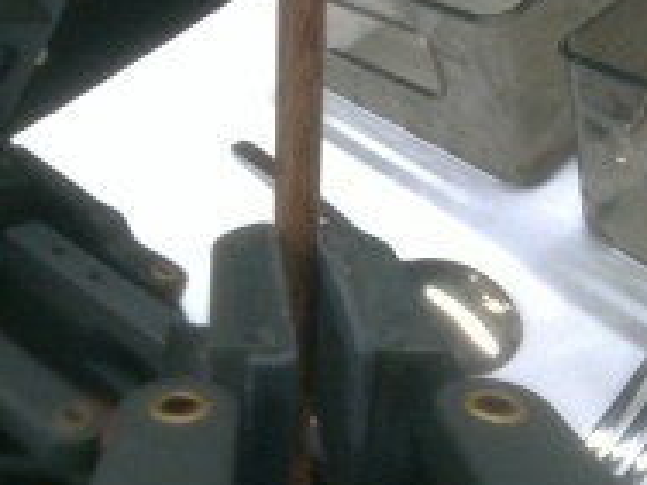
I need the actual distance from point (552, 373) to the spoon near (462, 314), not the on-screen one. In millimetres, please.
approximately 36 mm
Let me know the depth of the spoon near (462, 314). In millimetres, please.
approximately 262 mm
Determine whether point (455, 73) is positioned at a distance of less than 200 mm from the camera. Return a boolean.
false
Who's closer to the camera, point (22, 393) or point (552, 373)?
point (22, 393)
